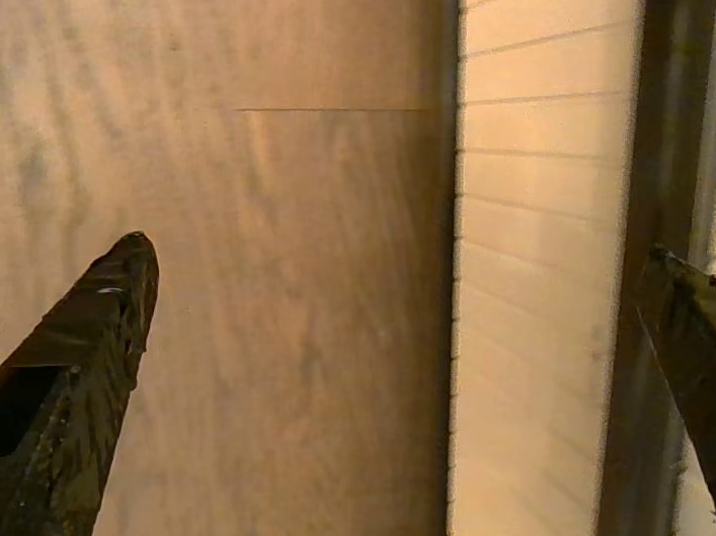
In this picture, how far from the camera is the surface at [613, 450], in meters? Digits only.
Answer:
0.191
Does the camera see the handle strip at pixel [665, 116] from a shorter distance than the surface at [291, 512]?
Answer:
yes
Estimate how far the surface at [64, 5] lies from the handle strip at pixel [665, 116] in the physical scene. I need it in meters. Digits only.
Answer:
0.322
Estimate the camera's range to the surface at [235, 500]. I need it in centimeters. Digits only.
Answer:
44.5
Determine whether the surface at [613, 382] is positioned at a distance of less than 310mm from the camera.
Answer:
yes
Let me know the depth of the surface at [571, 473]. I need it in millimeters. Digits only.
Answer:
234
